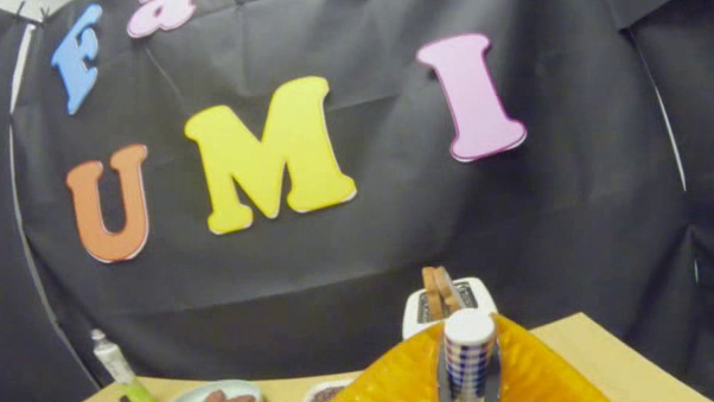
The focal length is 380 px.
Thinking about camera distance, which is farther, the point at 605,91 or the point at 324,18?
the point at 324,18

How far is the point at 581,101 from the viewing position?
72.3cm

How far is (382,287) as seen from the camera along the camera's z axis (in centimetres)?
78.1

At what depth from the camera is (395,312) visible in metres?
0.78

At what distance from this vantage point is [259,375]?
0.82 meters

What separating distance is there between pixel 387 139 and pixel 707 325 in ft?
3.24

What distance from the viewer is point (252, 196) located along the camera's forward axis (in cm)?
82.5

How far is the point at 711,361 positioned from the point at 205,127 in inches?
57.33

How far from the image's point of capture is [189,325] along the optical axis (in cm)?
84.6

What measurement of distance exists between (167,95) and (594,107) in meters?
1.04

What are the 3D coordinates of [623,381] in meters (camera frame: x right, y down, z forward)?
(0.317, 0.287, 0.354)

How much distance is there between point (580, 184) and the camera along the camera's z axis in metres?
0.73

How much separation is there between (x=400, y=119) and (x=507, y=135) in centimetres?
23.1

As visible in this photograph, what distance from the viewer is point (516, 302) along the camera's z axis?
0.75 meters

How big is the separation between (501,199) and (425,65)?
0.38 metres

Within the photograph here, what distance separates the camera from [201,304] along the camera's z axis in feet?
2.75

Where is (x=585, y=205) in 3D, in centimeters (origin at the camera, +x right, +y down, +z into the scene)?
(49.1, 1.9, 72.6)

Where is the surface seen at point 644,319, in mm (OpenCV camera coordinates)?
(669, 363, 698)

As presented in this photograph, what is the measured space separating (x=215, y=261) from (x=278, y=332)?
0.23 metres
